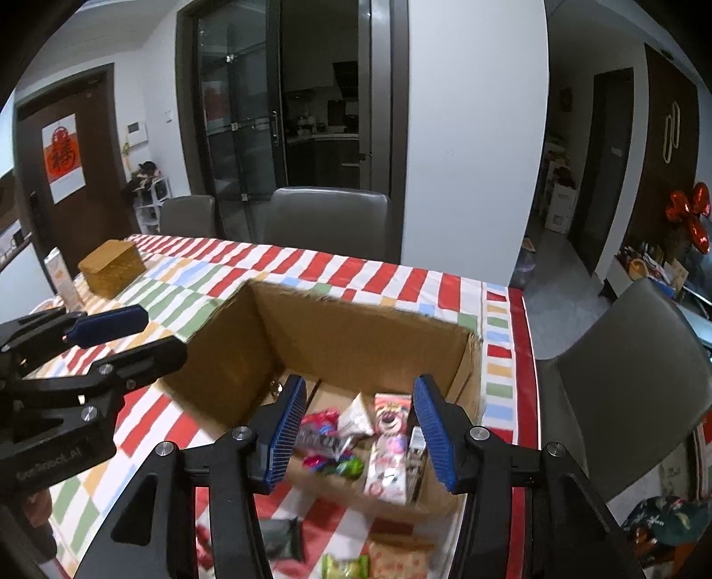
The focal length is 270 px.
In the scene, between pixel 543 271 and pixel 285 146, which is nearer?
pixel 285 146

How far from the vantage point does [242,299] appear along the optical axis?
10.32 inches

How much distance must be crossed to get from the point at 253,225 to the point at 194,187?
0.575 m

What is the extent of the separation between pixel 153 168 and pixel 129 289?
174.9 centimetres

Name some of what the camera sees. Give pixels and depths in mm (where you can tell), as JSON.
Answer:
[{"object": "pink bear-print snack pack", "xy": [389, 441], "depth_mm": 247}, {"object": "light green packet", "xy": [345, 566]}]

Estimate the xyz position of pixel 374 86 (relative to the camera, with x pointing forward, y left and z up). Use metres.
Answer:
(1.050, -0.076, 1.103)

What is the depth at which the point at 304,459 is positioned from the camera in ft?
0.818

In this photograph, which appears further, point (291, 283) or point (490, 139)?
point (490, 139)

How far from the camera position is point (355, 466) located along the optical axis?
9.57 inches

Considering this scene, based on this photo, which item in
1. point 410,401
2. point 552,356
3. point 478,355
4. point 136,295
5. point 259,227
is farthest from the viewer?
point 259,227

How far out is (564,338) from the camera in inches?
52.98

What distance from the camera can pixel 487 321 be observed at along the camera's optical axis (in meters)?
0.432

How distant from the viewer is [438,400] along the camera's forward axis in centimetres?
9.6

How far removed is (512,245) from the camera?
3.756 ft

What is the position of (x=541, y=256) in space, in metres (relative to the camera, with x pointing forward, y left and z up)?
(2.107, -1.675, 0.461)

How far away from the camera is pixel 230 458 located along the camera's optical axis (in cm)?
6.3

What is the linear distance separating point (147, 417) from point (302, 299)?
30.1 cm

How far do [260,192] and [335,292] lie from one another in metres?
1.442
